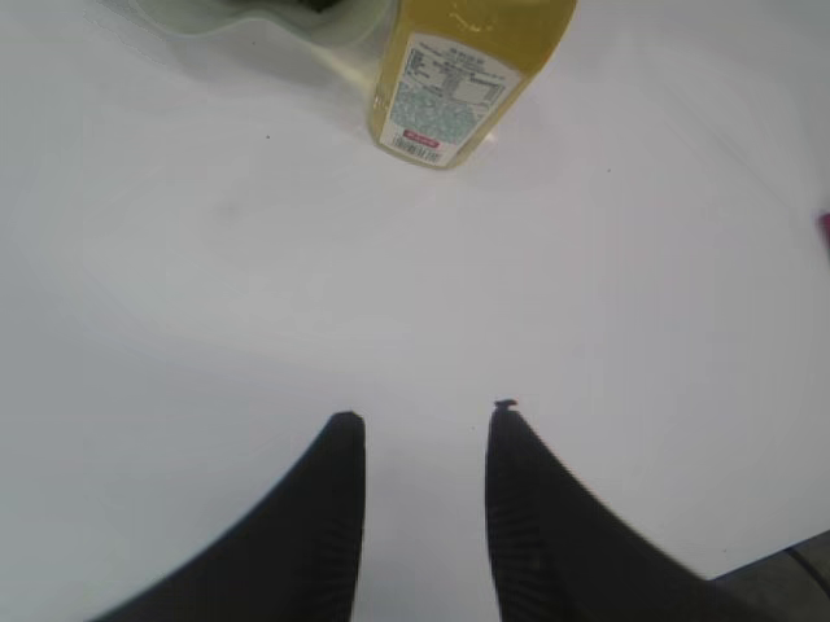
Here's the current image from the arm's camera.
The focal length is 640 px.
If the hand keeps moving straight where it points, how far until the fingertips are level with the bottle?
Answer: 14.0 cm ahead.
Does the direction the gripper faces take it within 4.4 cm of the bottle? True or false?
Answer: False.
